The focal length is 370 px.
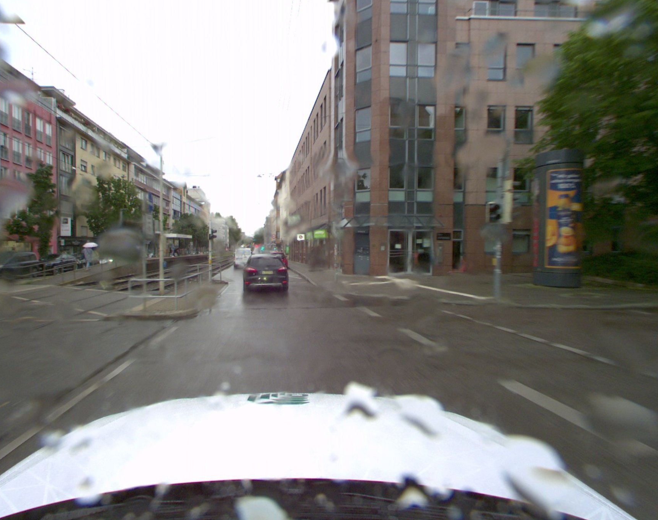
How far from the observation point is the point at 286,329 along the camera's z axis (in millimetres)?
7396

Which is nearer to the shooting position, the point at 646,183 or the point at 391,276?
the point at 646,183

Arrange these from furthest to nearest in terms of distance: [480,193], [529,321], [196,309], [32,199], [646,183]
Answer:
[32,199] → [480,193] → [646,183] → [196,309] → [529,321]

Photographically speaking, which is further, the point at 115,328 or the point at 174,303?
the point at 174,303

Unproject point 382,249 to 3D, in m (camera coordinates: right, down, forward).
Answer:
(2.71, -0.56, 20.52)

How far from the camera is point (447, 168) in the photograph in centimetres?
2104

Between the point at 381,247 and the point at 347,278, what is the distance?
287cm

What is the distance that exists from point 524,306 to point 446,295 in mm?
2275

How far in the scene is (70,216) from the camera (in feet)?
128

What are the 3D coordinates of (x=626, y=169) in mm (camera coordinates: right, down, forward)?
(9842, -3023, 14211)

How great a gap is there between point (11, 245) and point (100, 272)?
8989 millimetres

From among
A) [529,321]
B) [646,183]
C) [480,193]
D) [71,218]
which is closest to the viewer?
[529,321]

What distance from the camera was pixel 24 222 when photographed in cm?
3054

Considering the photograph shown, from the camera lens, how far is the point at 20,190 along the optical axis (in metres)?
30.0

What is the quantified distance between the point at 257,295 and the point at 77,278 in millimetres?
12086

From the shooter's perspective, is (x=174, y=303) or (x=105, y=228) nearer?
(x=174, y=303)

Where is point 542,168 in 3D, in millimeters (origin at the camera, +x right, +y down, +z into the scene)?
(7532, -3284, 14684)

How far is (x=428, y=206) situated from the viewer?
21.1 metres

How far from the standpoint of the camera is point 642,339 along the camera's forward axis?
6.80 m

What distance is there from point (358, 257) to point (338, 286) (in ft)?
20.0

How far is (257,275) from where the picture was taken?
13472 millimetres

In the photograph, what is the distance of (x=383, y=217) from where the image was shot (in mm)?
20491

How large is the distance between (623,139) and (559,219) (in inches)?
144
